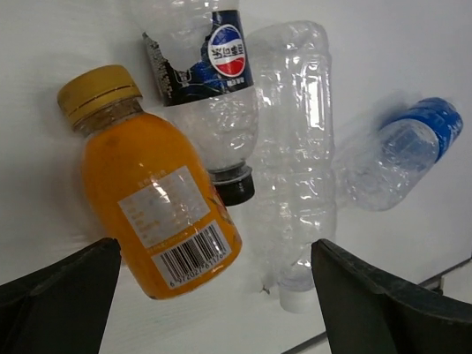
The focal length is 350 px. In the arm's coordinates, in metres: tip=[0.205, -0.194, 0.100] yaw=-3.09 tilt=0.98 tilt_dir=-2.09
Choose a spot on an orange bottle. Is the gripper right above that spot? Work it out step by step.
Orange bottle: at (151, 193)
Going straight down, the gripper lands at: (187, 237)
Offset right in the image: about -0.014 m
Offset up in the image: about 0.022 m
Image right, in the arm's axes = (cos(yaw), sin(yaw)) = (cos(-3.09), sin(-3.09)) = (-0.999, -0.052)
Image up, in the arm's axes = (-sin(yaw), cos(yaw)) = (0.052, -0.999)
Move = offset right * image right + offset up * image up = -0.014 * (-0.999, -0.052) + 0.022 * (0.052, -0.999) = (0.015, -0.021) m
Target = tip + move = (0.205, -0.194) + (0.015, -0.021) = (0.220, -0.215) m
Distance to move = sqrt(0.015^2 + (-0.021)^2) = 0.026 m
Lined up (within 0.02 m)? 0.026 >= 0.02, so no
